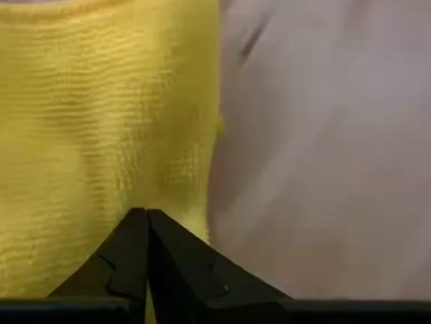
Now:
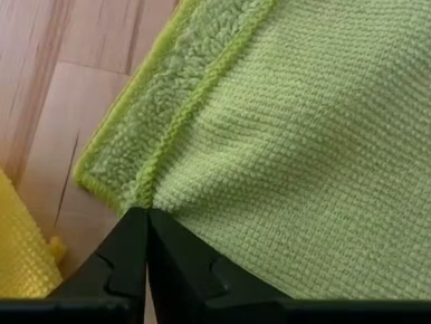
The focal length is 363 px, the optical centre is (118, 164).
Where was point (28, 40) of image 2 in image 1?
out of view
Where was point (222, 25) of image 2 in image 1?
out of view
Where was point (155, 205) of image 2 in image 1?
moved
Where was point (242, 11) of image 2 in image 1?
out of view
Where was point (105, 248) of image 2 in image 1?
on the gripper
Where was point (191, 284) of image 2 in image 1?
on the gripper
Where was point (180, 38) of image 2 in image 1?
out of view
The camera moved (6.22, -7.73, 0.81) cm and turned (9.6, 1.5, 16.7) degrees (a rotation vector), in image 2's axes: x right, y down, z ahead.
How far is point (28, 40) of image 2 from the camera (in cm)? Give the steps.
In image 1: out of view, so can't triangulate
Depth ≈ 11.5 cm
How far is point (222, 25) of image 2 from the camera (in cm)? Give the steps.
In image 1: out of view, so can't triangulate
Depth ≈ 10.2 cm
